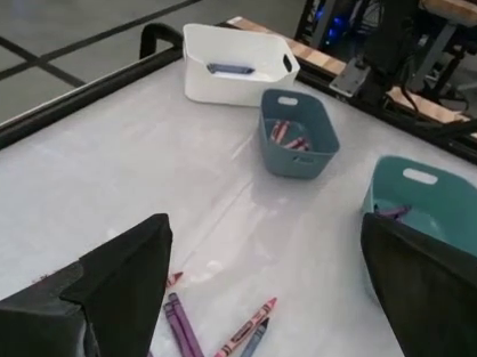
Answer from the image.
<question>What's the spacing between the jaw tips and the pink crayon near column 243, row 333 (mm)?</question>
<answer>293 millimetres</answer>
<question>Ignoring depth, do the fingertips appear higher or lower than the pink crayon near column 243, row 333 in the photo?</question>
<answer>higher</answer>
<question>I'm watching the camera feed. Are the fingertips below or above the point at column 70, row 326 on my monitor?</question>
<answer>above</answer>
